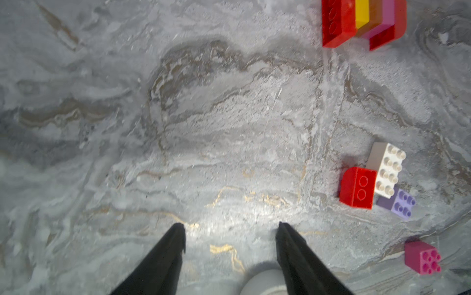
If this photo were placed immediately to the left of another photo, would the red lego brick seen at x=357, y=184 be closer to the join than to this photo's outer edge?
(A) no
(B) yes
B
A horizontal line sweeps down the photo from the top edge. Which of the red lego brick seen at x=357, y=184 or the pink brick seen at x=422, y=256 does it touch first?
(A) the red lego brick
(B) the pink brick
A
